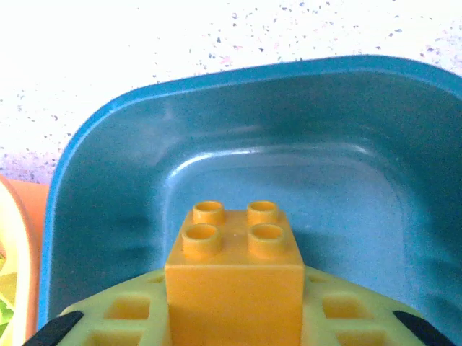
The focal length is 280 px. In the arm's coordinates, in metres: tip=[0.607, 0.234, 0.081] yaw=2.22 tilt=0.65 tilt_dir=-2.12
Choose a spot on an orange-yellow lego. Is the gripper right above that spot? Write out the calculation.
Orange-yellow lego: at (235, 277)
Spot straight below the gripper: (236, 280)
Offset right in the image ≈ 0.008 m
Offset up in the image ≈ 0.008 m
Image right, in the arm's axes = (cos(yaw), sin(yaw)) = (cos(2.22), sin(2.22)) = (-0.605, 0.797)
Image up, in the arm's axes = (-sin(yaw), cos(yaw)) = (-0.797, -0.605)
Move = offset right · image right + offset up · image up = 0.008 · (-0.605, 0.797) + 0.008 · (-0.797, -0.605) = (-0.011, 0.002) m
New position = tip + move = (0.607, 0.234) + (-0.011, 0.002) = (0.596, 0.236) m
Length of the move = √((-0.011)² + 0.002²) = 0.011 m
Lined up (within 0.02 m)? 0.011 < 0.02, so yes
